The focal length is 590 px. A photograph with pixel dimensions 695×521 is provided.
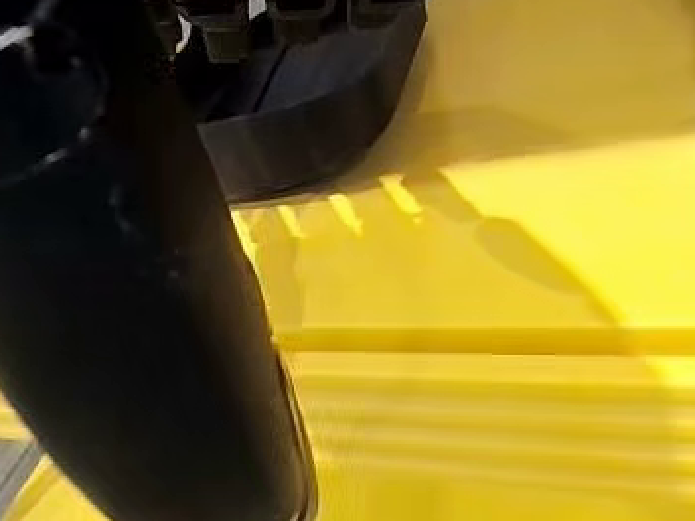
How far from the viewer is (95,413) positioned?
64 mm

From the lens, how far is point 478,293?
18.0 cm

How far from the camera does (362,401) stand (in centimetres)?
17.0

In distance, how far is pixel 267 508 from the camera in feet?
0.264

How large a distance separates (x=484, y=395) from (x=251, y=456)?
97 millimetres

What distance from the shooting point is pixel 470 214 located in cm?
21.5

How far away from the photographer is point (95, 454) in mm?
68

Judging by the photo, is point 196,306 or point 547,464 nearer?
point 196,306

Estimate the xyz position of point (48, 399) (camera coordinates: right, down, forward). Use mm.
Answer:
(-33, 15, 63)

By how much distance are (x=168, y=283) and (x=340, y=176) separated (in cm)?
20.5

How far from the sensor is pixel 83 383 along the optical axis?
6.2 centimetres

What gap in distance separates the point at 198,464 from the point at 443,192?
0.174m

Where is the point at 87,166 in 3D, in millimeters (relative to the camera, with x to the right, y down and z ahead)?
(-24, -9, 52)

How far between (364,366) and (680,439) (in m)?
0.071

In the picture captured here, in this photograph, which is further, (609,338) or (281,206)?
(281,206)

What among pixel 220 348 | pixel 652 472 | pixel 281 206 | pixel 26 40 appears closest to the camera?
pixel 26 40

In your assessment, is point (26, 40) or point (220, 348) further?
point (220, 348)

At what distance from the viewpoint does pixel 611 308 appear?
0.165 metres

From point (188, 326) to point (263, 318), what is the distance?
0.014 meters

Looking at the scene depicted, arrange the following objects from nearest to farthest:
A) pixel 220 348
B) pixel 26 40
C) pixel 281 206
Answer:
pixel 26 40 < pixel 220 348 < pixel 281 206

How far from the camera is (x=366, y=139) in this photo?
259mm

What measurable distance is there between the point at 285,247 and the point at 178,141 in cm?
16.4

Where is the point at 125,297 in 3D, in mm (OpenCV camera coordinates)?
(-22, 4, 58)
